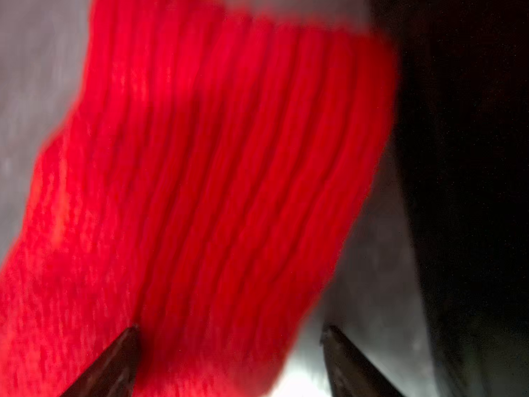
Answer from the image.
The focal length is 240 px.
<question>What two moves in the plane at right angles to the fingers would put the TCP in line with the red knit at (206, 164)? Reply in plain English.</question>
<answer>That's 1.0 cm left and 6.0 cm up.</answer>
<question>Camera distance of the red knit at (206, 164)? Reply in plain English.</question>
<answer>Estimated at 9.6 cm.</answer>
